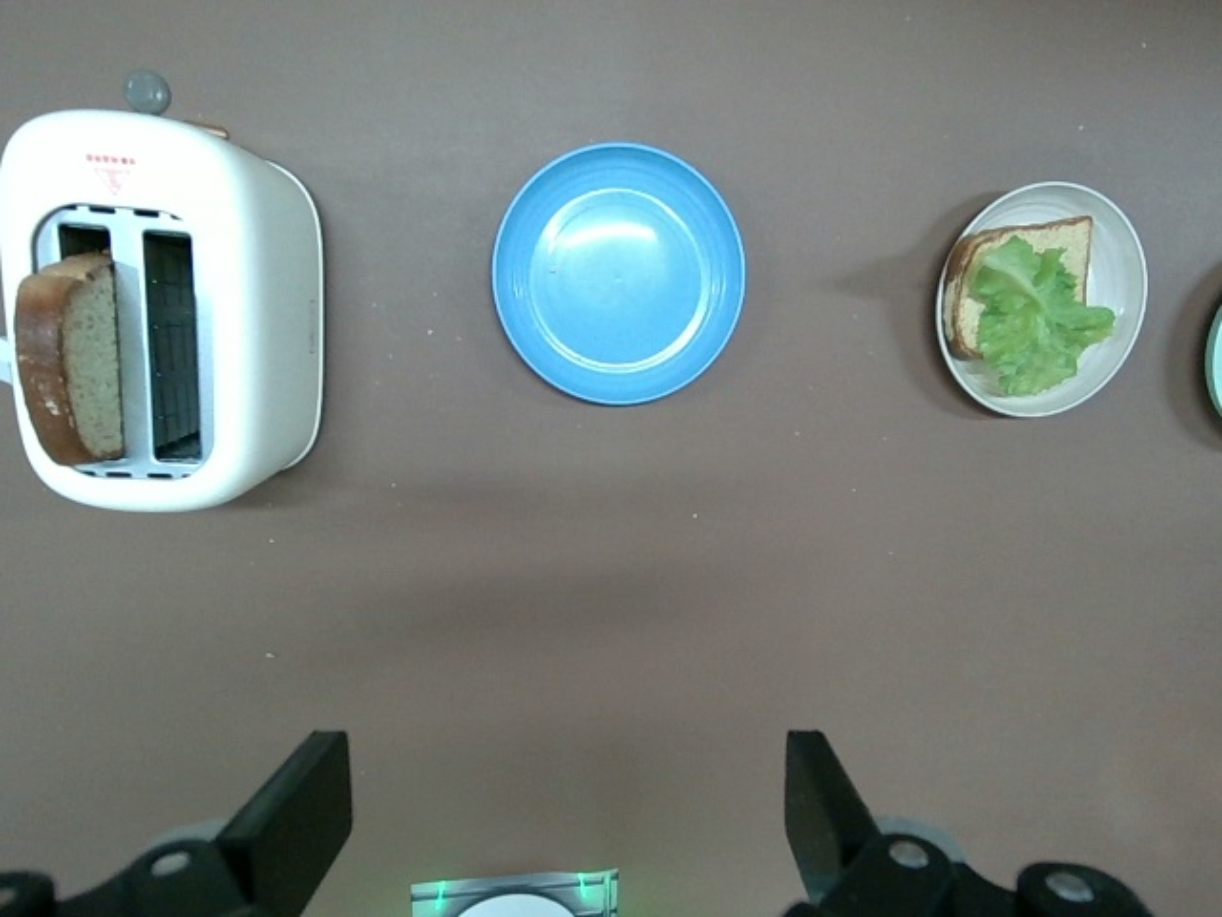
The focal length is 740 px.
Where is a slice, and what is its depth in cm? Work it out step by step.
Position in the image: (65, 323)
Endpoints: (61, 262), (72, 463)
Size in pixels = sqrt((72 - 61)^2 + (463 - 262)^2) = 201 px
Physical size ≈ 10.2 cm
Distance = focal length * physical size / size in pixels = 740 * 10.2 / 201 = 37.6 cm
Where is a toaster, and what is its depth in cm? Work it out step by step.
Position in the image: (210, 230)
Endpoints: (161, 117), (161, 511)
Size in pixels = 511 - 117 = 394 px
Physical size ≈ 21.8 cm
Distance = focal length * physical size / size in pixels = 740 * 21.8 / 394 = 40.9 cm
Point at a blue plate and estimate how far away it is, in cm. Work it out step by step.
Position in the image: (617, 256)
Endpoints: (528, 183), (707, 363)
Size in pixels = sqrt((707 - 528)^2 + (363 - 183)^2) = 254 px
Physical size ≈ 19.7 cm
Distance = focal length * physical size / size in pixels = 740 * 19.7 / 254 = 57.4 cm
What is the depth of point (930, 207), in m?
0.625
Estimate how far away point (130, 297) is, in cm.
40.9
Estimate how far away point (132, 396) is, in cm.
41.8
